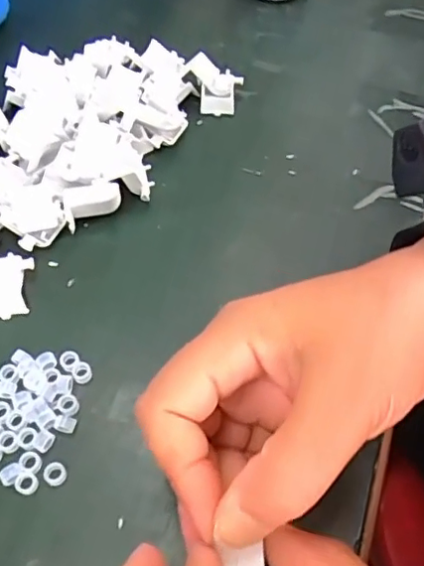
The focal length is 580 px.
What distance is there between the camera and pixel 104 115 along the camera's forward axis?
0.352 meters

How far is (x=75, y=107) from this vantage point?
1.174 ft

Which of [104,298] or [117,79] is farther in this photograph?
[117,79]

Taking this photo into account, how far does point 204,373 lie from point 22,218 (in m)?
0.170

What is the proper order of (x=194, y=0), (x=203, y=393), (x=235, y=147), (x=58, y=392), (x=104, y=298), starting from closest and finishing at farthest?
(x=203, y=393) → (x=58, y=392) → (x=104, y=298) → (x=235, y=147) → (x=194, y=0)

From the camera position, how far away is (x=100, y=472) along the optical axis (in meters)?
0.262

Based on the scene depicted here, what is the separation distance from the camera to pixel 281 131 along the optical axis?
36.4 cm

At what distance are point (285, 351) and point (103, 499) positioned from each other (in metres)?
0.115

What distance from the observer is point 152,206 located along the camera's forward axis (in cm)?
33.5

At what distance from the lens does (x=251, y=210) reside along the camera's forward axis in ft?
1.098

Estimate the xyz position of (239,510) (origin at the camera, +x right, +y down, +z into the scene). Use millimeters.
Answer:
(9, 71, 185)

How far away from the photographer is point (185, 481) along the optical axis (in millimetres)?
192

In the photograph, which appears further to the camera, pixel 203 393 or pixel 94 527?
pixel 94 527

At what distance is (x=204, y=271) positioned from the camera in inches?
12.61

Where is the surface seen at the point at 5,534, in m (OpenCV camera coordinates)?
(-0.083, 0.102, 0.247)

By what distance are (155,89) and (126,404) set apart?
0.199 m

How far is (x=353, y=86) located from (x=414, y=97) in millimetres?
41

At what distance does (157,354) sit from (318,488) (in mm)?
137

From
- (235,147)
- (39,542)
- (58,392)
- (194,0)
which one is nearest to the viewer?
(39,542)

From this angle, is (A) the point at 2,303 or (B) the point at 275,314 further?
(A) the point at 2,303

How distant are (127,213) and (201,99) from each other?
9.6 centimetres

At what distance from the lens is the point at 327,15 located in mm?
423

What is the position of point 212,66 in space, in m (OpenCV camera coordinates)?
(0.001, -0.139, 0.368)
